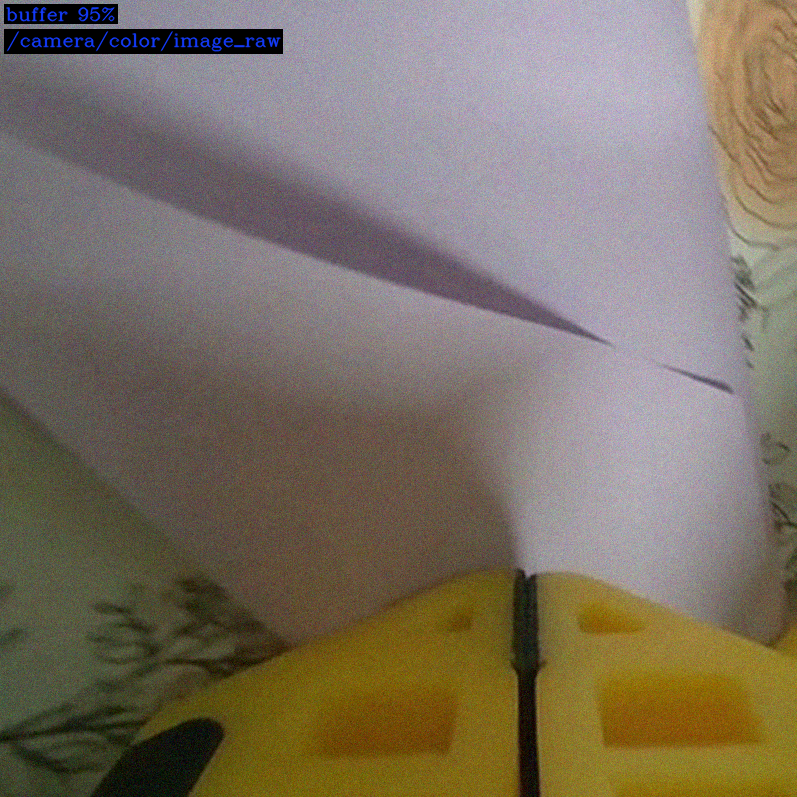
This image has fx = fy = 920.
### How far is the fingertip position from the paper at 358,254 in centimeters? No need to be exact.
4 cm

